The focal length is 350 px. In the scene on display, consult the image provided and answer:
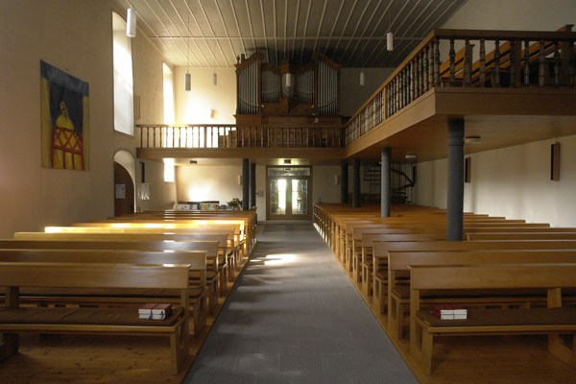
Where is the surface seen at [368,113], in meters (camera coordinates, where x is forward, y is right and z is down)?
(8.12, 1.84, -1.80)

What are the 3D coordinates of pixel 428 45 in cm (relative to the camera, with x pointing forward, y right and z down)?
(453, 180, -187)

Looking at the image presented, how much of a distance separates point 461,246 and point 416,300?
4.95 ft

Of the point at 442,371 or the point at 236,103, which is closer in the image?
the point at 442,371

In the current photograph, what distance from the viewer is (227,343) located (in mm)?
3586

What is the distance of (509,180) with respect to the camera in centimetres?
834

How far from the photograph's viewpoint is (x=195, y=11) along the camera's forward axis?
1077cm

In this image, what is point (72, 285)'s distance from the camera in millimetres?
3109

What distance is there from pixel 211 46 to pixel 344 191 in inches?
298

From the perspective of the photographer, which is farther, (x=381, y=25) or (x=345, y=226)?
(x=381, y=25)

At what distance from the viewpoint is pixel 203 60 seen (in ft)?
48.9

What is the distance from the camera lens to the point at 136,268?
3.09 meters

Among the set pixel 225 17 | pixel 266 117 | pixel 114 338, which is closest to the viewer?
pixel 114 338

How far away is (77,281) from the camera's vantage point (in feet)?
10.2

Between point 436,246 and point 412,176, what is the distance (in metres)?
11.6

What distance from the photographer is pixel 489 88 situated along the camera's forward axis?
13.8 feet

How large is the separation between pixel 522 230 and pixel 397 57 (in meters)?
10.6

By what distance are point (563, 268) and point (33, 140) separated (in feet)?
25.8

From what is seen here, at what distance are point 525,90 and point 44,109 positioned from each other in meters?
7.79

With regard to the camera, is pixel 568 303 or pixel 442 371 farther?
pixel 568 303

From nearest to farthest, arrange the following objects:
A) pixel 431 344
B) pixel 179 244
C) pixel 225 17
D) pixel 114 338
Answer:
pixel 431 344 → pixel 114 338 → pixel 179 244 → pixel 225 17

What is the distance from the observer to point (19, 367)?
9.84 ft

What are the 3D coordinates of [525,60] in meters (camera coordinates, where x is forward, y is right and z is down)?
(4.23, 2.84, -1.56)
